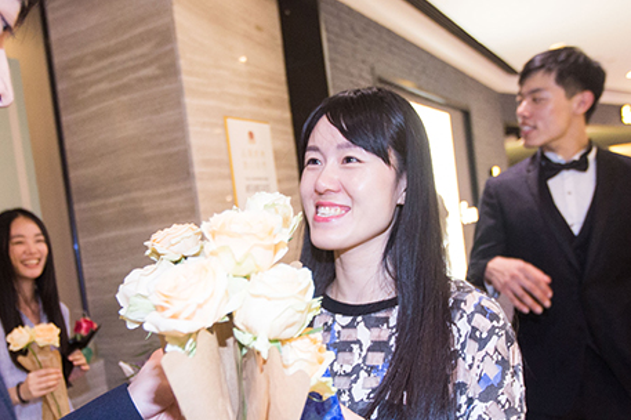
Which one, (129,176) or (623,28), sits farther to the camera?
(623,28)

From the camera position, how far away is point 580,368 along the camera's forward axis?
7.44 feet

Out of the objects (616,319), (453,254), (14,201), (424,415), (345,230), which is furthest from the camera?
(453,254)

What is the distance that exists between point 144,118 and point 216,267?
9.67ft

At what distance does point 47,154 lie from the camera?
3912 millimetres

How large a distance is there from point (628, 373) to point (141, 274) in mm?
2099

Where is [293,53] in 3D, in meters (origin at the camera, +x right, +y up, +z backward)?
(-0.18, 1.15, -4.51)

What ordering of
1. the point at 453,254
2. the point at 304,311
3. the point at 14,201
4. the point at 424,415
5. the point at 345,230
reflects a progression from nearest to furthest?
the point at 304,311
the point at 424,415
the point at 345,230
the point at 14,201
the point at 453,254

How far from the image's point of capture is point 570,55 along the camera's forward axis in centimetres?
274

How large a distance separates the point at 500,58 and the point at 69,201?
651cm

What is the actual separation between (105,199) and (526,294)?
2.62 meters

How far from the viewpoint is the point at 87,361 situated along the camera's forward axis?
3.40 meters

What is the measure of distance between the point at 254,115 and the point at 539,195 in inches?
83.6

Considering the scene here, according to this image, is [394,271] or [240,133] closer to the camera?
[394,271]

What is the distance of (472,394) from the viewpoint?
130cm

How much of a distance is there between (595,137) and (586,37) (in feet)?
28.5

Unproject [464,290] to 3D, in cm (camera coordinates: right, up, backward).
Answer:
(39, -22, -150)

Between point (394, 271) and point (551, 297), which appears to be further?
point (551, 297)

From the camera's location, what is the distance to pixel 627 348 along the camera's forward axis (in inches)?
88.3

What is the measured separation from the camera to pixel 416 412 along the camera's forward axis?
1246 mm

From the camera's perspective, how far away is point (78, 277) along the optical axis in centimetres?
382

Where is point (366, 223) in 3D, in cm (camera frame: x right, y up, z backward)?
(13, -4, -148)

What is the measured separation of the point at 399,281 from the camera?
1.48 metres
